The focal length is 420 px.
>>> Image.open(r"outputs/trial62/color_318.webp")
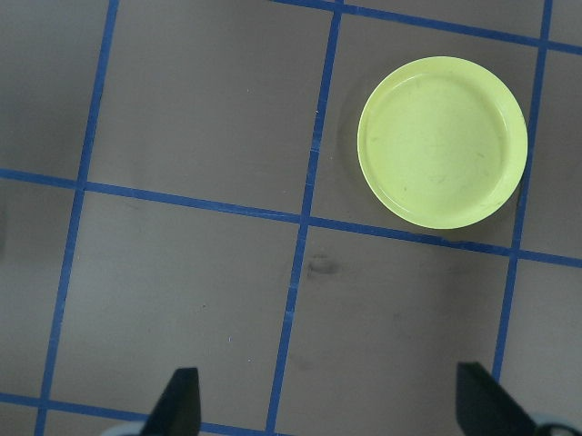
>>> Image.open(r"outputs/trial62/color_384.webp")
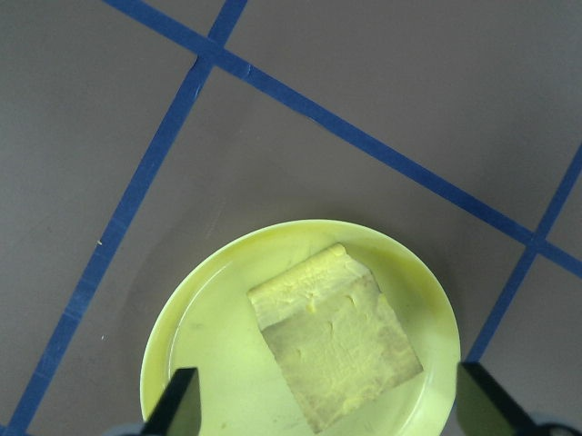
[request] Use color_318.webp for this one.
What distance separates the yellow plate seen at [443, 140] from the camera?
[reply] Around 46.3 centimeters.
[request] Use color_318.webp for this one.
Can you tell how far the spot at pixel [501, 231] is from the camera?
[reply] Around 46.7 centimeters.
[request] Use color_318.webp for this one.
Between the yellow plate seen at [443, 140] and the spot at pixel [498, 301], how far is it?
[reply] Around 18.9 centimeters.
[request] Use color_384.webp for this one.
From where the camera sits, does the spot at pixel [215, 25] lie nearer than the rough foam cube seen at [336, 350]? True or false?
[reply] False.
